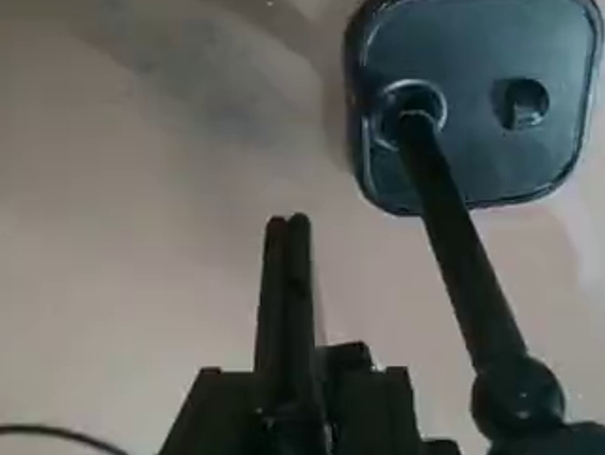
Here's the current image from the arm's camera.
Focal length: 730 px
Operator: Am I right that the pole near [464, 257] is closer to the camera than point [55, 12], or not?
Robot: yes
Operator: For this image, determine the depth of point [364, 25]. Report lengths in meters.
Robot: Roughly 0.319 m.
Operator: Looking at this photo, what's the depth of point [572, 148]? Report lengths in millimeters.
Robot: 370 mm.
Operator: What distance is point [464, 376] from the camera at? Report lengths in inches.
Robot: Roughly 20.4 in.
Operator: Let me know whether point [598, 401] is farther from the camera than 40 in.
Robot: no
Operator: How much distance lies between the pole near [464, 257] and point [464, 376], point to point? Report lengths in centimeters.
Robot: Close to 27.5 cm.
